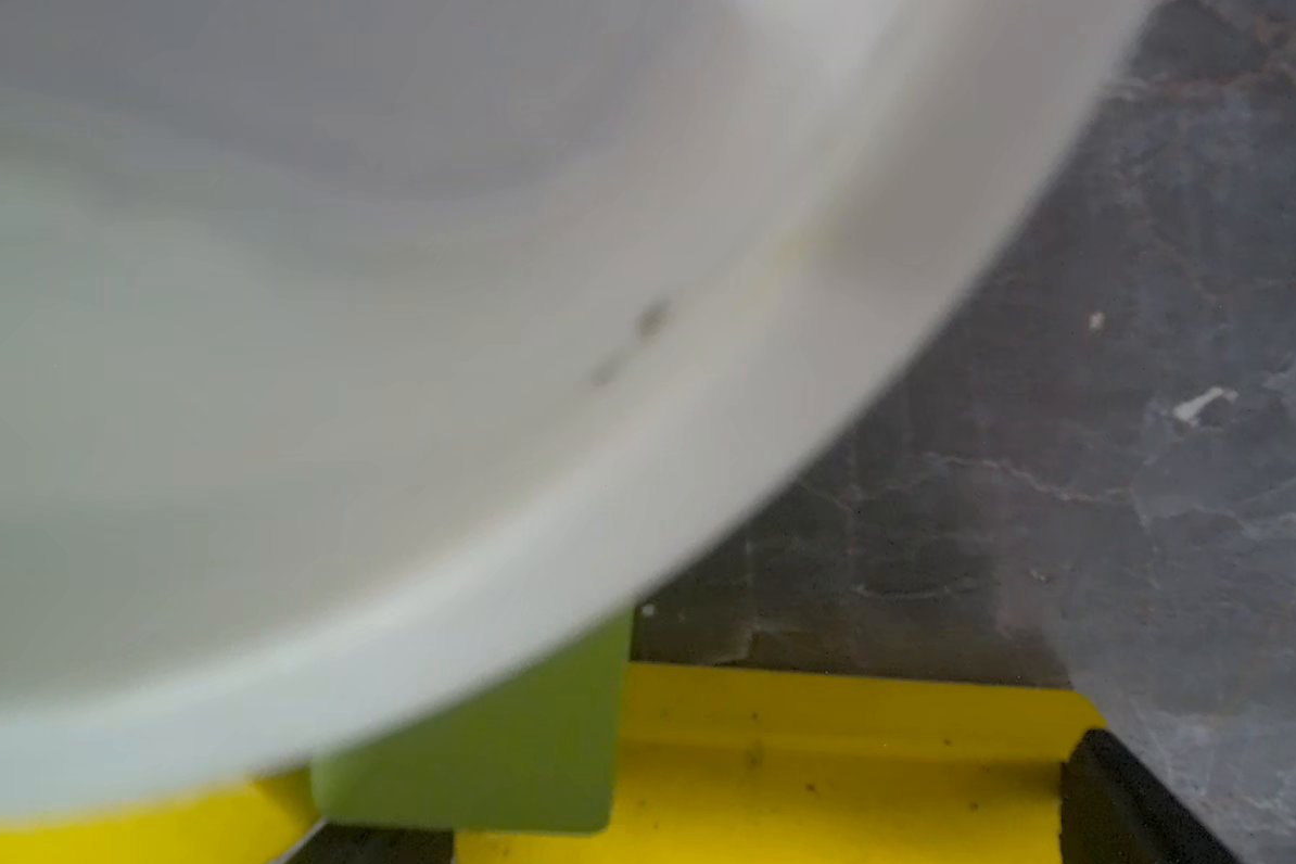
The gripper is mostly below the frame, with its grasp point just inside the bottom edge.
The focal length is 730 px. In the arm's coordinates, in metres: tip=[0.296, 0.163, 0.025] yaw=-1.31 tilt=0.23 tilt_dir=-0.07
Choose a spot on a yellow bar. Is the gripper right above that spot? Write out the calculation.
Yellow bar: pixel (811, 802)
Going straight down, the gripper lands at: (751, 802)
Gap right in the image ≈ 0.007 m
Gap up in the image ≈ 0.000 m
Image right, in the arm's axes = (cos(yaw), sin(yaw)) = (cos(-1.31), sin(-1.31)) = (0.258, -0.966)
Image up, in the arm's axes = (-sin(yaw), cos(yaw)) = (0.966, 0.258)
Move = gap right × image right + gap up × image up = 0.007 × (0.258, -0.966) + 0.000 × (0.966, 0.258) = (0.002, -0.007) m
Goal = tip + move = (0.296, 0.163) + (0.002, -0.007) = (0.298, 0.156) m
Distance to move = √(0.002² + (-0.007)²) = 0.007 m
Lined up (within 0.02 m)? 0.007 < 0.02, so yes
